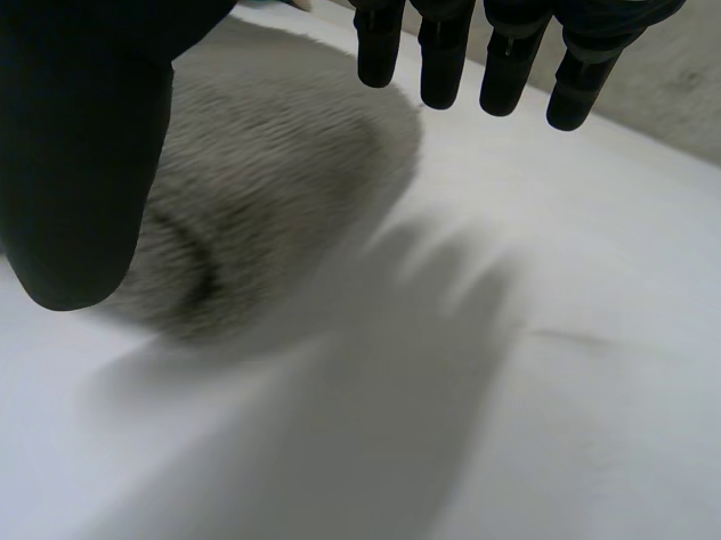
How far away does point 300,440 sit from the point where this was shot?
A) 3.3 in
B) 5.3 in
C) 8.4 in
B) 5.3 in
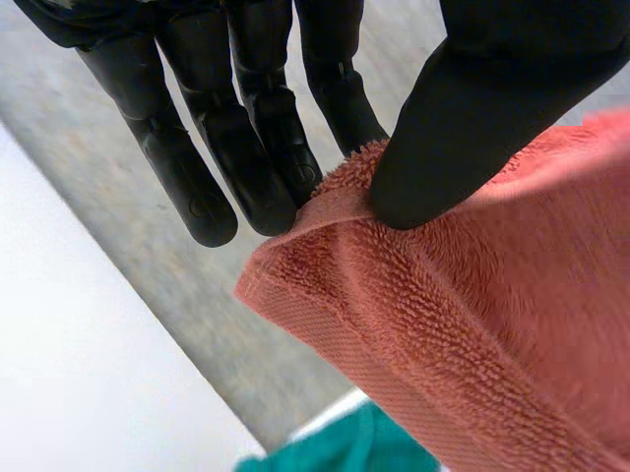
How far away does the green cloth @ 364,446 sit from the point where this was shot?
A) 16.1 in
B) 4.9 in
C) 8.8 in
A) 16.1 in
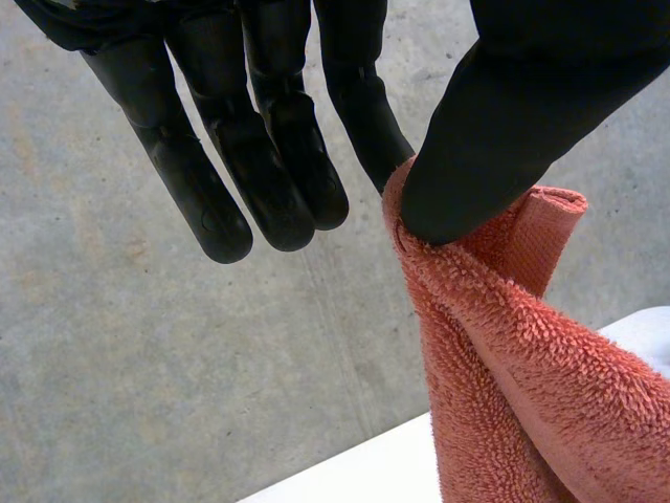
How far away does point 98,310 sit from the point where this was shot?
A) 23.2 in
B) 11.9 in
A) 23.2 in
